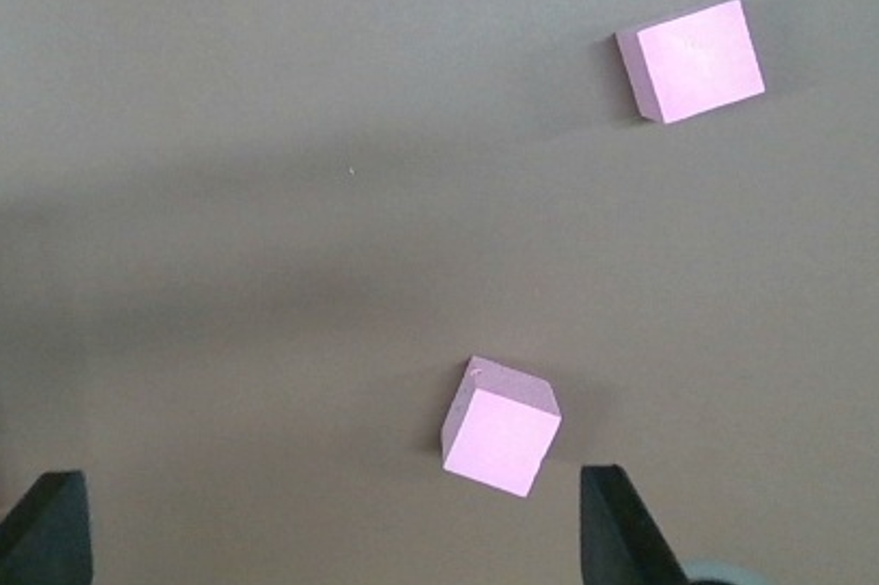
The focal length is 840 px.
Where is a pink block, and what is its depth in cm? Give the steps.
Pixel: (504, 413)
Endpoints: (481, 480), (520, 372)
Apparent span = √((520 - 481)² + (480 - 372)²) = 115 px
True span ≈ 7.6 cm
Depth = focal length × true span / apparent span = 840 × 7.6 / 115 = 55.5 cm
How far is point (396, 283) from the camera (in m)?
0.590
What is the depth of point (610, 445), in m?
0.602
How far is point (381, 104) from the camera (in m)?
0.570
